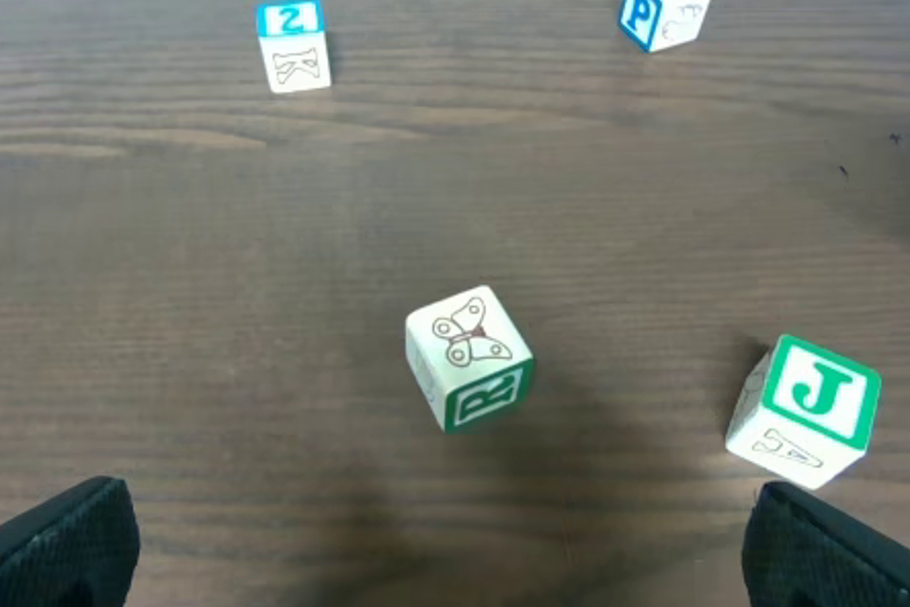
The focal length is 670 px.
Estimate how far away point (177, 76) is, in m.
0.329
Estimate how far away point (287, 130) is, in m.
0.305
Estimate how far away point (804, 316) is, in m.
0.244
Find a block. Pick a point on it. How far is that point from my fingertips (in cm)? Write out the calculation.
Where the fingertips would meet: at (428, 516), depth ≈ 9.5 cm
Block: at (468, 353), depth ≈ 19.9 cm
Ahead = object depth − fingertip depth = 19.9 − 9.5 = 10.4 cm
Right of the fingertips ≈ 1.1 cm
Down from the fingertips ≈ -1.2 cm
Total distance = √(ahead² + right² + down²) = √(10.4² + 1.1² + (-1.2)²) = 10.5 cm
